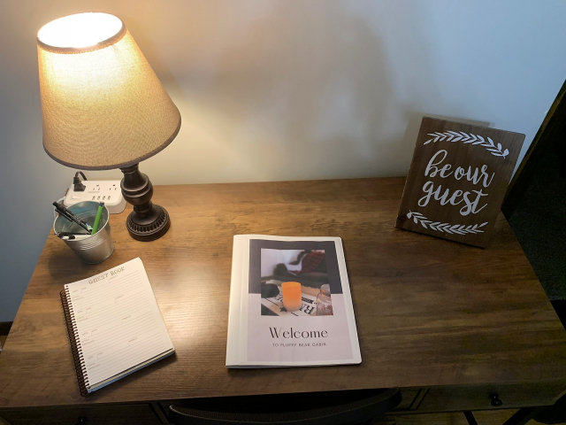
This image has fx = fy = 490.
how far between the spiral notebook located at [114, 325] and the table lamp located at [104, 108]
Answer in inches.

17.9 inches

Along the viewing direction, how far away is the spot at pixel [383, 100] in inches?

50.0 inches

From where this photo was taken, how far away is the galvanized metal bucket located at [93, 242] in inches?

44.3 inches

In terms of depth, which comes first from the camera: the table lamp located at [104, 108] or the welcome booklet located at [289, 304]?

the table lamp

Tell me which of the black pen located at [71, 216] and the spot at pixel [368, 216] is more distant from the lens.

the spot at pixel [368, 216]

